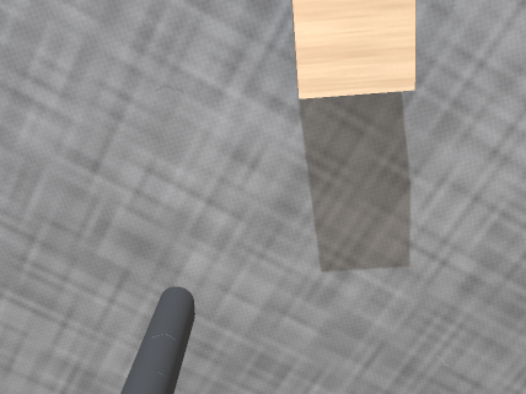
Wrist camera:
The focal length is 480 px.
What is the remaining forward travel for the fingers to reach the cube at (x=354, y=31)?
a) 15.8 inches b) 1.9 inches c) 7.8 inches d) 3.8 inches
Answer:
b)
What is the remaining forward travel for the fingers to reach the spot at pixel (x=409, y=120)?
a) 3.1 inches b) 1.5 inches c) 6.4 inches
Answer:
a)
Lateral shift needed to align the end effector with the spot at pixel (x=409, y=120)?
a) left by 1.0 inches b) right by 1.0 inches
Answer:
b)
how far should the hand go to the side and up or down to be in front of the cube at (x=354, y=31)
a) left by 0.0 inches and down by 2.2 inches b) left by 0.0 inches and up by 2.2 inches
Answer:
b)
